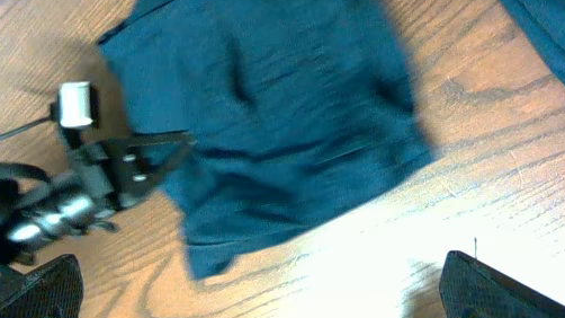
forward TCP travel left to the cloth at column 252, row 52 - 0.265 meters.
